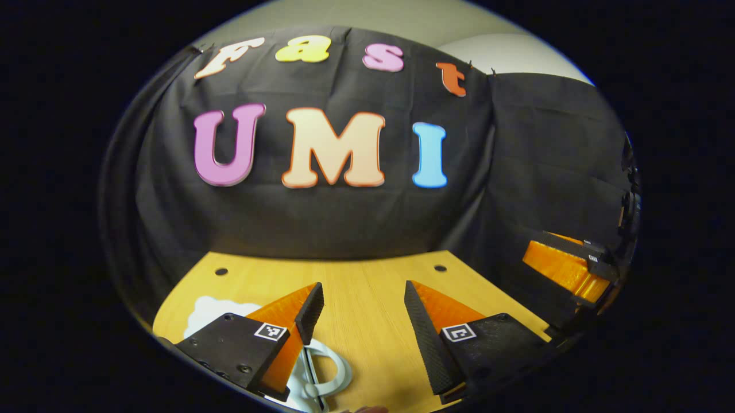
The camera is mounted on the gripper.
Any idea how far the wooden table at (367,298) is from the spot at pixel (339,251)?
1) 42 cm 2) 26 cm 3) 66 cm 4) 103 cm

2

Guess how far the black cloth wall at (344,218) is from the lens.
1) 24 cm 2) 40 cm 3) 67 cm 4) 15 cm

3

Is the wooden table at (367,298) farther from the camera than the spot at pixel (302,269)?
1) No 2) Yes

1

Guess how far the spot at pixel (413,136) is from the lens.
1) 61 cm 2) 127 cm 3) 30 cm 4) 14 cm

1

